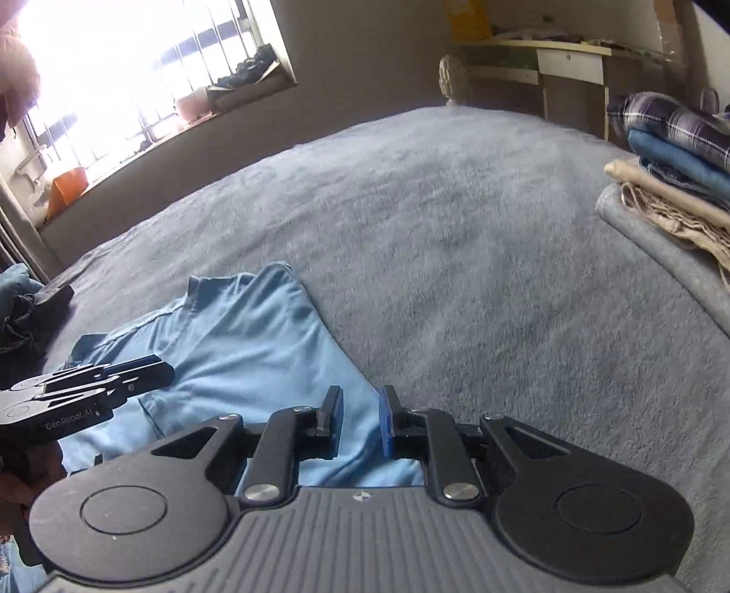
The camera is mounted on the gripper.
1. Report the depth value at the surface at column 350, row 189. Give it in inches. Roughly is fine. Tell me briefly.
The distance from the camera to the surface at column 350, row 189 is 16 inches.
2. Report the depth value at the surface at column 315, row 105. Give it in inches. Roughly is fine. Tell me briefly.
The distance from the camera to the surface at column 315, row 105 is 46 inches.
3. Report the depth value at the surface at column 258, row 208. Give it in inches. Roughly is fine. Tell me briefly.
The distance from the camera to the surface at column 258, row 208 is 18 inches.
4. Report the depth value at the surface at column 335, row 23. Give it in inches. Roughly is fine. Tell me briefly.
The distance from the camera to the surface at column 335, row 23 is 38 inches.
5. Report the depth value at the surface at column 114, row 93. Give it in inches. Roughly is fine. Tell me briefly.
The distance from the camera to the surface at column 114, row 93 is 51 inches.
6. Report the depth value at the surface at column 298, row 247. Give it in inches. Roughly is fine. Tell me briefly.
The distance from the camera to the surface at column 298, row 247 is 13 inches.
